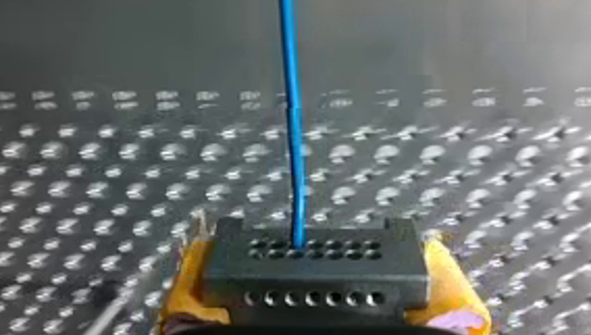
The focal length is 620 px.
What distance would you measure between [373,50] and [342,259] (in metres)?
0.162

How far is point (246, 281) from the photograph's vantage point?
112 millimetres

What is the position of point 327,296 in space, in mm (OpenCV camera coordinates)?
(6, 23, 112)

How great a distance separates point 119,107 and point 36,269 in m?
0.105

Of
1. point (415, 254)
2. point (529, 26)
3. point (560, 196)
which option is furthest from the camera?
point (560, 196)

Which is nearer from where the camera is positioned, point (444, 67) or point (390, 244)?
point (390, 244)

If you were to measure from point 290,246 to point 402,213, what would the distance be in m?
0.172

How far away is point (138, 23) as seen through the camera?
276 mm

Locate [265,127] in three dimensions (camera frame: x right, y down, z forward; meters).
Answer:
(-0.014, -0.018, 0.282)

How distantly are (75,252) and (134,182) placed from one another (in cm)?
5.4

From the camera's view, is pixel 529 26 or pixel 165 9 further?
pixel 165 9

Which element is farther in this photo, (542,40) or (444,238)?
(444,238)

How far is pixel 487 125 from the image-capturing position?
0.265m

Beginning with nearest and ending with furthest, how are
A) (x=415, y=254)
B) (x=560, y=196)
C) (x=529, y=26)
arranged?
(x=415, y=254) → (x=529, y=26) → (x=560, y=196)

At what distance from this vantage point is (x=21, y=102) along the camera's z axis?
29.9 cm

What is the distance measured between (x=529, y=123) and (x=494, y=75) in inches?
1.01

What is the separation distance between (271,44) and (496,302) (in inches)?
6.21

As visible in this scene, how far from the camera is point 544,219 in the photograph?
0.902 feet

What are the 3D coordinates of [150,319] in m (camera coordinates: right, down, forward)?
(-0.076, 0.079, 0.328)

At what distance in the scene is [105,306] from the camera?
12.34 inches

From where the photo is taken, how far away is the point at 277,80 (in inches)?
10.80

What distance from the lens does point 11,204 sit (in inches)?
12.67

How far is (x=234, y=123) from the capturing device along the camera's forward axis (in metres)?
0.285
